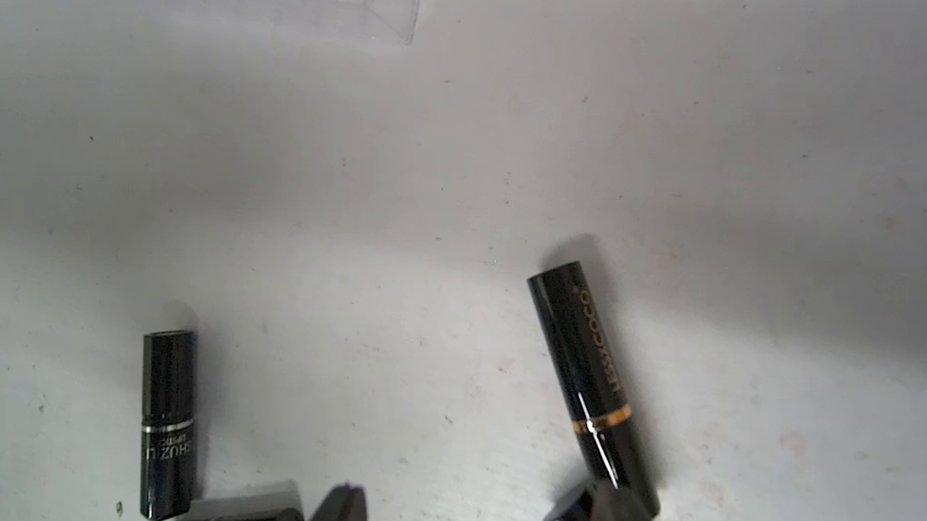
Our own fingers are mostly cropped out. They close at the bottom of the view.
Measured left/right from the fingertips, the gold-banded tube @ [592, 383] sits 3.9 cm to the right.
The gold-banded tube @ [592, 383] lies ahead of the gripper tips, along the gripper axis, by 6.9 cm.
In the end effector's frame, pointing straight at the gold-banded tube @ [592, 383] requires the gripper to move down.
